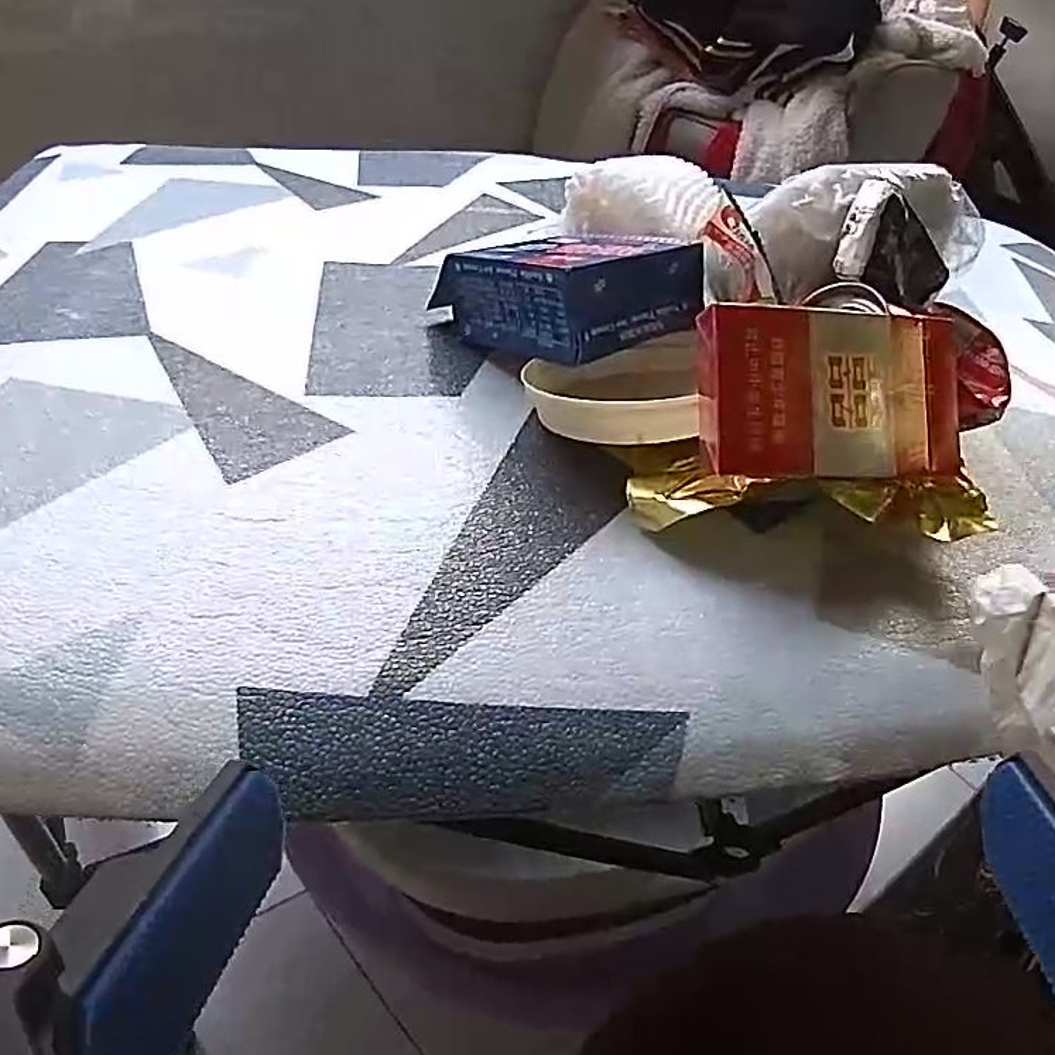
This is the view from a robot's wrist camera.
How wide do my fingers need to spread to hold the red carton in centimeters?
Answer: Roughly 5.5 centimeters
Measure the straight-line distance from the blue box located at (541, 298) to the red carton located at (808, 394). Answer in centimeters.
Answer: Roughly 11.6 centimeters
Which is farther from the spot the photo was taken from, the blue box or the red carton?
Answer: The blue box
